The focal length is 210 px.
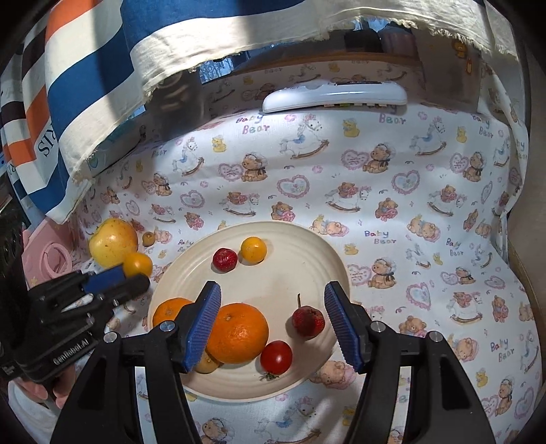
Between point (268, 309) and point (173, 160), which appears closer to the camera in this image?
point (268, 309)

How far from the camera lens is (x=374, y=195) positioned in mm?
220

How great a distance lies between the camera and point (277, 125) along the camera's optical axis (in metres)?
0.179

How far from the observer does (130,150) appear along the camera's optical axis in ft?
1.035

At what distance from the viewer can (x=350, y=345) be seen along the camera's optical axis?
0.070 m

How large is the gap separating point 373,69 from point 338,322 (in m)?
0.317

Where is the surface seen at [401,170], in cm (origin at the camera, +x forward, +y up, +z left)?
(18.8, 6.4, -13.7)

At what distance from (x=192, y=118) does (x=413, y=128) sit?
0.252 m

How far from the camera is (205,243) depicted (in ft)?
0.804

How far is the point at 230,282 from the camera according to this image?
0.703 feet

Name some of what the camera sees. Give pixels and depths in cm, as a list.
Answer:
- small orange fruit [253,250]: 21.7 cm
- white remote [336,94]: 14.8 cm
- teddy-bear print cloth [409,205]: 21.4 cm
- cherry tomato [276,357]: 12.7 cm
- plate [307,239]: 21.8 cm

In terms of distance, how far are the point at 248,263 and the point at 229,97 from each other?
247mm

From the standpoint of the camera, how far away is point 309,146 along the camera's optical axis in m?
0.186

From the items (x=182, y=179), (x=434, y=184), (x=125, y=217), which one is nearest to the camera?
(x=434, y=184)

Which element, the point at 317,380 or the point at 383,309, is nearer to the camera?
the point at 317,380

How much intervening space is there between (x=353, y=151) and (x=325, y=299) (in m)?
0.143

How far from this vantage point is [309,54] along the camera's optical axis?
0.761 feet

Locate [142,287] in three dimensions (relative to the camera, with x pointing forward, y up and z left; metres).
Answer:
(0.147, -0.048, 0.110)
